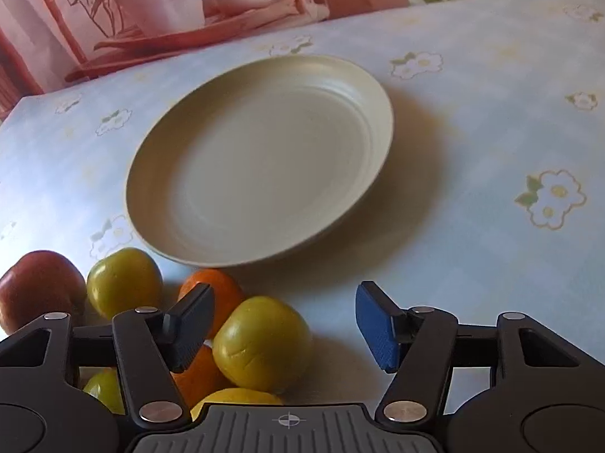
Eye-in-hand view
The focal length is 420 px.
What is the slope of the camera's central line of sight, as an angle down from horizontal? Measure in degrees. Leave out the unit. 51
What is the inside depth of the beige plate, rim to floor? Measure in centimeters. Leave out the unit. 2
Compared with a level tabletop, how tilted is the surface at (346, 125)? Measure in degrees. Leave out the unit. 13
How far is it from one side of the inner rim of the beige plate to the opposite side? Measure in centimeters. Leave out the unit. 19
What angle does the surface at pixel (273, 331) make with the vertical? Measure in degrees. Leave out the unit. 56
